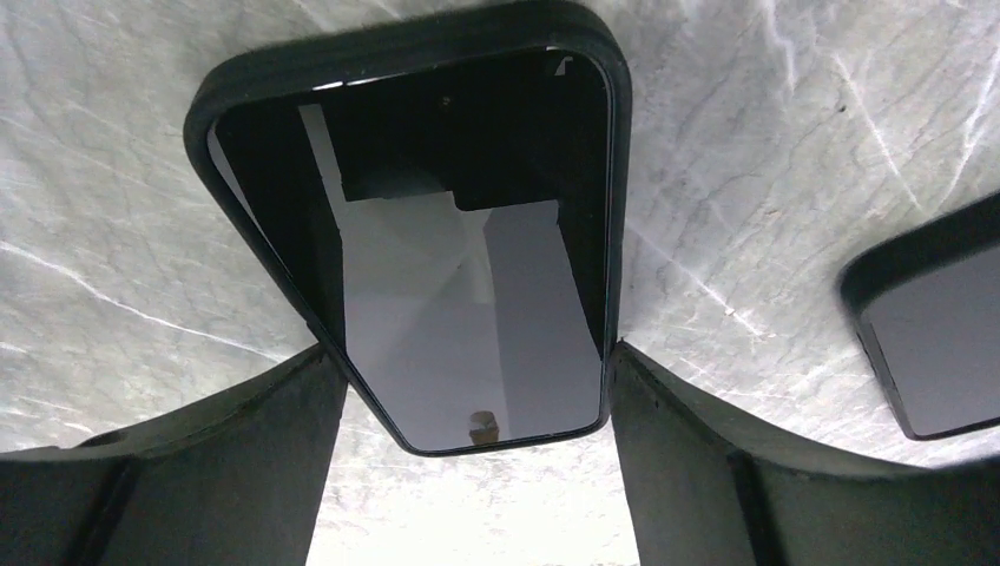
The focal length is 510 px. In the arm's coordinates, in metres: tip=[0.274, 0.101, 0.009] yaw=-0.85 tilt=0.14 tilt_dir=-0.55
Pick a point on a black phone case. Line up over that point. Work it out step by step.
Black phone case: pixel (405, 47)
Where the gripper would land: (477, 345)
Gap right in the image ≈ -0.010 m
Gap up in the image ≈ 0.089 m
Image right, in the arm's axes = (cos(yaw), sin(yaw)) = (cos(-0.85), sin(-0.85)) = (0.660, -0.751)
Image up, in the arm's axes = (-sin(yaw), cos(yaw)) = (0.751, 0.660)
Move = gap right × image right + gap up × image up = -0.010 × (0.660, -0.751) + 0.089 × (0.751, 0.660) = (0.060, 0.066) m
Target = tip + move = (0.274, 0.101) + (0.060, 0.066) = (0.334, 0.167) m
Length of the move = √(0.060² + 0.066²) = 0.089 m
Already lined up (within 0.02 m)? 0.089 ≥ 0.02, so no
